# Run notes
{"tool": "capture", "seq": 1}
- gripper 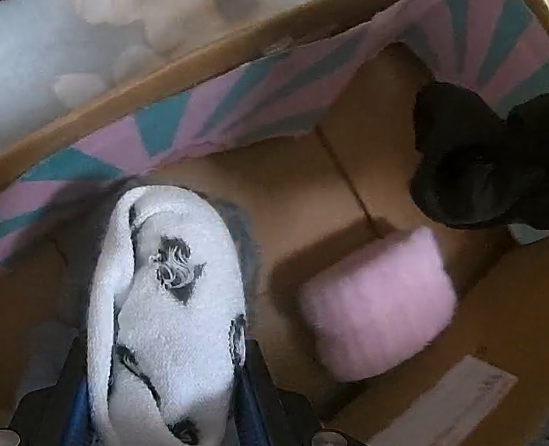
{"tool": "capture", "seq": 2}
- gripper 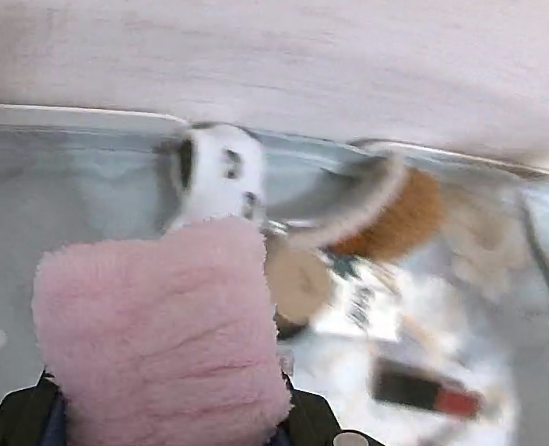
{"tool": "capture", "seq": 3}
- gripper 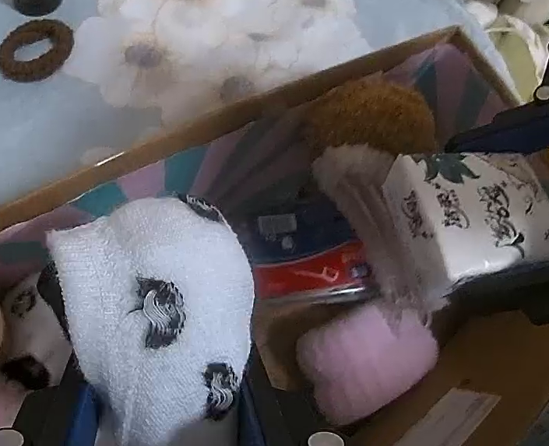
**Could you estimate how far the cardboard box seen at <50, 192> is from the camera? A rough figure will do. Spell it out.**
One hundred fifty-three millimetres.

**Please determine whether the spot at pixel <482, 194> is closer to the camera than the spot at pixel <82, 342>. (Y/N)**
N.

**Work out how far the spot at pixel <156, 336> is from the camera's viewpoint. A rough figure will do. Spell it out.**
Ninety-three millimetres.

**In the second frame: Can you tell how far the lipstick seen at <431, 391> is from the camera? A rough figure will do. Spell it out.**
Two hundred ninety-nine millimetres.

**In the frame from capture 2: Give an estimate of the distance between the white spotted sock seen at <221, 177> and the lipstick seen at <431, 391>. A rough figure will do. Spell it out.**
One hundred ninety-nine millimetres.

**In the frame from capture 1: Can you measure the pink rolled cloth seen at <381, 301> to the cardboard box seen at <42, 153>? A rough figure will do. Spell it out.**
One hundred seventy millimetres.

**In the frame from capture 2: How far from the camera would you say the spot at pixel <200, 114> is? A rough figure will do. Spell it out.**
Two hundred thirty-four millimetres.

